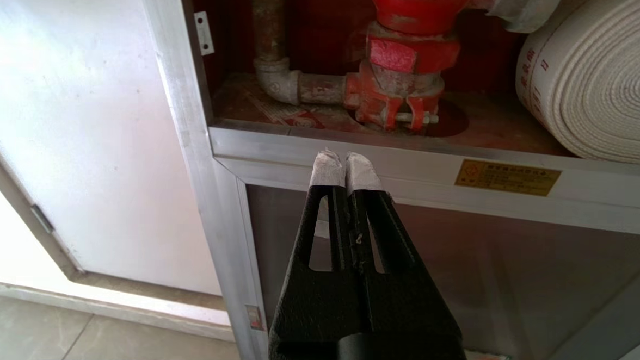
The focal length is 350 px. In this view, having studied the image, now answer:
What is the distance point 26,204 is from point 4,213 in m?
0.07

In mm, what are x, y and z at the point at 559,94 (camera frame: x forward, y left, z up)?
(326, -219, 78)

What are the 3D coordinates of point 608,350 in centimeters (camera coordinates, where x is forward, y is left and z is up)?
(51.6, -41.3, -24.5)

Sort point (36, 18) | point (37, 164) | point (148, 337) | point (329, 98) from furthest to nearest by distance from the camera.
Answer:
1. point (148, 337)
2. point (37, 164)
3. point (36, 18)
4. point (329, 98)

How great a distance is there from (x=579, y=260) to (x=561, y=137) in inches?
6.31

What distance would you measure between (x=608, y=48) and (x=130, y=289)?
123.1 centimetres

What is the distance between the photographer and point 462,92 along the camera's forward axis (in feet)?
1.55

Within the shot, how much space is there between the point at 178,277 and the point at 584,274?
963 millimetres

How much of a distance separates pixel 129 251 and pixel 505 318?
3.057 ft

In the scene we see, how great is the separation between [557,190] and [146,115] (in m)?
0.65

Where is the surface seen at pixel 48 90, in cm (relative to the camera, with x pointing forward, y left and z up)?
(65.1, 51.6, 17.1)

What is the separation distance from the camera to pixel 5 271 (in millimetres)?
1136

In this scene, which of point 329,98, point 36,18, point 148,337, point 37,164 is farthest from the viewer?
point 148,337

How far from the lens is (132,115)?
656 mm

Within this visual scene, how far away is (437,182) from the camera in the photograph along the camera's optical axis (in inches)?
14.59

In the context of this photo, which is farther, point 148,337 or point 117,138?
point 148,337

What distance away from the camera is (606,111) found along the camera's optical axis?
13.12 inches

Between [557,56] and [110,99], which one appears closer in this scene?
[557,56]

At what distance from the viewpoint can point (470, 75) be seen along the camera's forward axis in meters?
0.46

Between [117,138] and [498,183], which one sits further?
[117,138]

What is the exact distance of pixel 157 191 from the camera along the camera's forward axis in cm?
78.6

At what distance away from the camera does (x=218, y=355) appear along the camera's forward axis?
1124mm

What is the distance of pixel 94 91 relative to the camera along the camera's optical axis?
0.64 metres
